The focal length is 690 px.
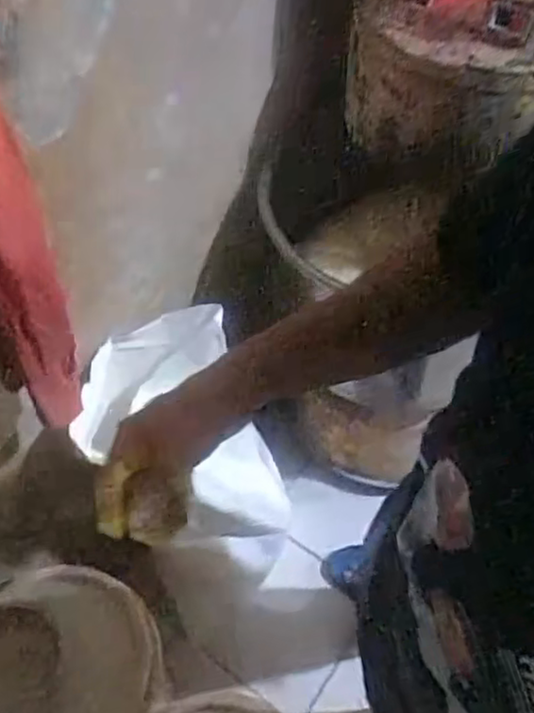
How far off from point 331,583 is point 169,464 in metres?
1.120

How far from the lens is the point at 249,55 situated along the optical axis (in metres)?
1.070

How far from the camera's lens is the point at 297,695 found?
139.7 cm

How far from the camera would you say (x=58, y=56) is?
2.500ft

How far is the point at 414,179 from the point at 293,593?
3.167ft

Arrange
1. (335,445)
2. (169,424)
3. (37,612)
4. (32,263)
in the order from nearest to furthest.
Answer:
1. (169,424)
2. (32,263)
3. (37,612)
4. (335,445)

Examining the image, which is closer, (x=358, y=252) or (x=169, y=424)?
(x=169, y=424)

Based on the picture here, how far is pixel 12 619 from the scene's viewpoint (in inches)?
41.88

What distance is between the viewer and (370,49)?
965mm

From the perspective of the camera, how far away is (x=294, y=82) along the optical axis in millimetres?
1154

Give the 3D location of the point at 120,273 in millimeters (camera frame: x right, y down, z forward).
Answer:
(-217, -123, 1010)

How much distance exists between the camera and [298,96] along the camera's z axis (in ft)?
3.849

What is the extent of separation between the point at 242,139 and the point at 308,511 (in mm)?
871

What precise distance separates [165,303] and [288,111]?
0.392 meters

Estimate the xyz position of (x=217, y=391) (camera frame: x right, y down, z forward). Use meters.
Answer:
(-0.040, 0.028, 0.552)

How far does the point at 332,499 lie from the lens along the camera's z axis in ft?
5.321

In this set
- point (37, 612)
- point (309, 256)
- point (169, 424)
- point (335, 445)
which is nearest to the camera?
point (169, 424)

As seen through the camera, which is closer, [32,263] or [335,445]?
[32,263]

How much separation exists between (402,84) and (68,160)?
465 millimetres

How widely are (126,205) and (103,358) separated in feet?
0.795

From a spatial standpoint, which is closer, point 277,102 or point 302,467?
point 277,102

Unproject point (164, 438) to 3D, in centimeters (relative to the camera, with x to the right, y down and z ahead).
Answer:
(-8.2, 6.6, 55.2)

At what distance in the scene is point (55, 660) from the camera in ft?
3.538
